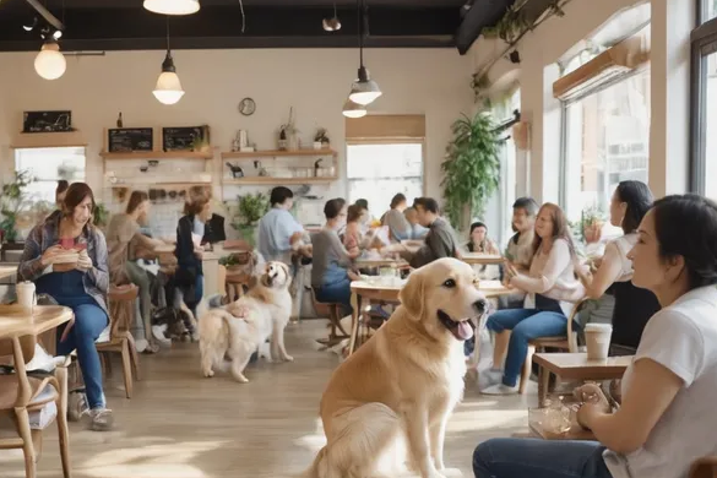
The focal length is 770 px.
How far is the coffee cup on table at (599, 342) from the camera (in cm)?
294.1
